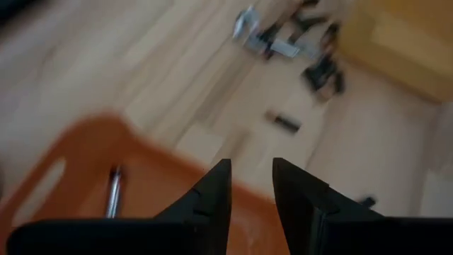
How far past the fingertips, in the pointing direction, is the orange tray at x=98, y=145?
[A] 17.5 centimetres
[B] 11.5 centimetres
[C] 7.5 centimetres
[C] 7.5 centimetres
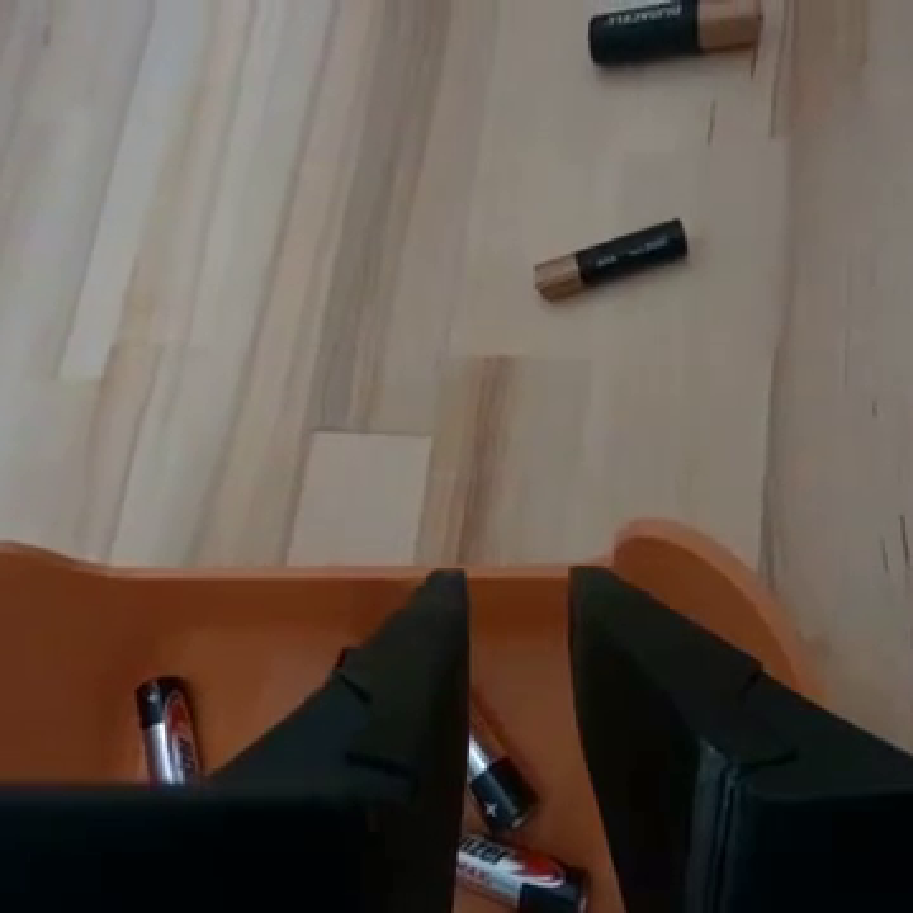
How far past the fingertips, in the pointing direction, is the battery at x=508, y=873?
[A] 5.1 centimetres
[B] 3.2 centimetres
[A] 5.1 centimetres
